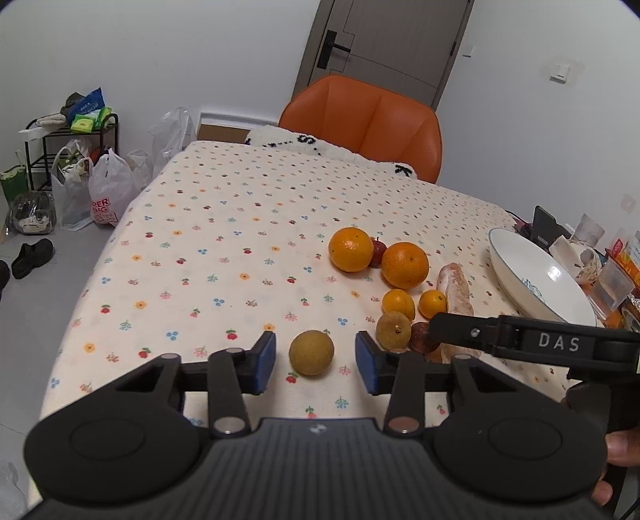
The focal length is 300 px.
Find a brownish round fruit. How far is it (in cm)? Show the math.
Position in the image: (394, 325)
Edges: (376, 330), (411, 330)
Apparent size = 411 - 376 = 35 px
Physical size ~ 2.4 cm
Depth = focal length * physical size / apparent size = 300 * 2.4 / 35 = 20.6 cm
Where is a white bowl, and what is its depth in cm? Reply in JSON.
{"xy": [534, 280], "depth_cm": 36.0}
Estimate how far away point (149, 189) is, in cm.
28.4
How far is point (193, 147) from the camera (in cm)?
40.5
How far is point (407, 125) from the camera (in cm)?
76.7
